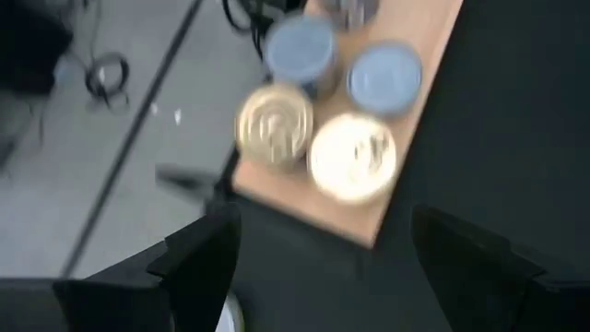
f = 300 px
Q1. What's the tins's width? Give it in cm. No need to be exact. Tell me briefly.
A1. Close to 8 cm.

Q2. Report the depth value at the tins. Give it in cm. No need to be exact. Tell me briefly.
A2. It's roughly 28 cm from the lens.

